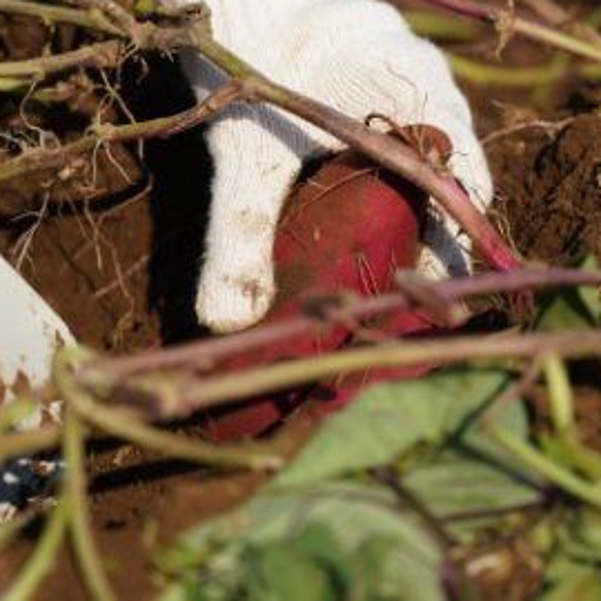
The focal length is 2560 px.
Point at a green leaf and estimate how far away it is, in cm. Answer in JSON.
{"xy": [395, 424], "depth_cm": 84.5}
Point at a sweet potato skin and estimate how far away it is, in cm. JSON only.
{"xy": [335, 263], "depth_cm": 99.3}
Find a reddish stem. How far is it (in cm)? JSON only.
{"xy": [464, 288], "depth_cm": 86.1}
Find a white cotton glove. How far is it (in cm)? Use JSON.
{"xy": [319, 67], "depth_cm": 104.7}
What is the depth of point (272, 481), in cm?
83.2
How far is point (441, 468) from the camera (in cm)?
84.0
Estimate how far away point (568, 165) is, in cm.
110.9
